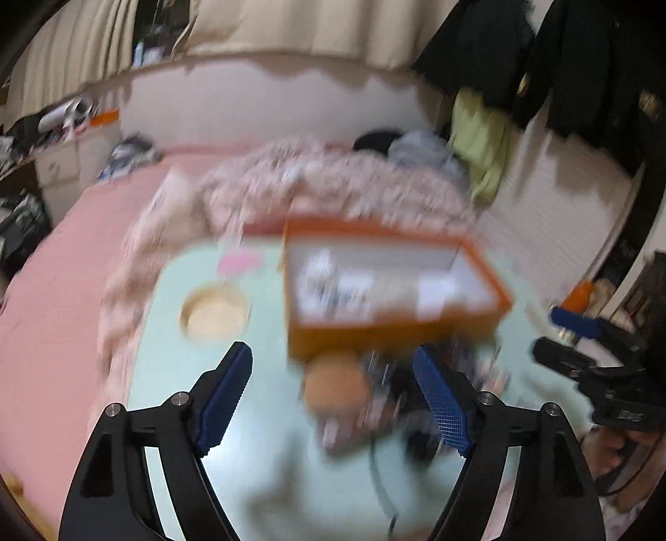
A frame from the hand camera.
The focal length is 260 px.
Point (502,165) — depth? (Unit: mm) 830 millimeters
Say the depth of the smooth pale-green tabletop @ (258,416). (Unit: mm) 183 millimeters
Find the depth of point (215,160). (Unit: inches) 40.7 inches
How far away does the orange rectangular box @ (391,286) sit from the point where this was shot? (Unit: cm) 26.8 centimeters
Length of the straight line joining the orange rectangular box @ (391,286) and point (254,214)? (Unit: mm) 484 millimeters
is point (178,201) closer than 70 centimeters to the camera yep
